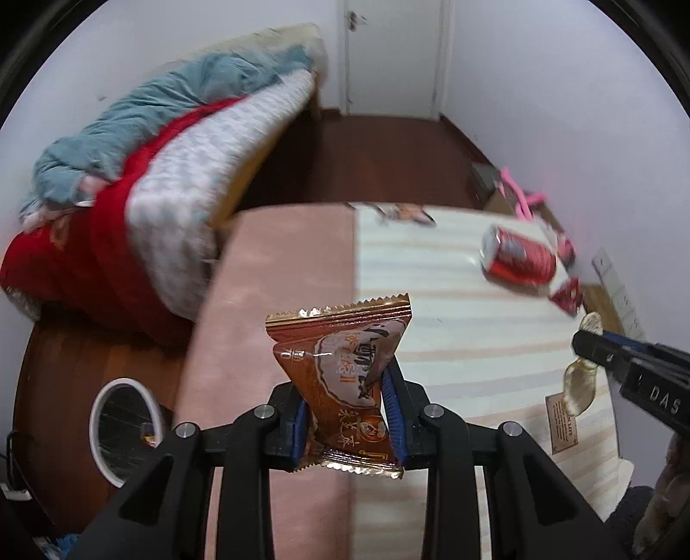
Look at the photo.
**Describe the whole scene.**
A black gripper holds a shiny brown snack packet above a table with a pinkish section and a striped cream section. A red can and some small items lie on the table, and another black gripper reaches in from the right. Behind the table are a bed with rumpled blue, red and patterned bedding, a dark wooden floor and a white door.

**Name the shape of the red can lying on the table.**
Cylindrical

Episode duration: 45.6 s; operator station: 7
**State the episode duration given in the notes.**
The episode duration is 45.6 s.

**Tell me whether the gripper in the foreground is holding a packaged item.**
Yes, it is.

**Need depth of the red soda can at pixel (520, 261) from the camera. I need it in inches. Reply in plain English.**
Looking through the camera, the red soda can at pixel (520, 261) is about 11.8 in away.

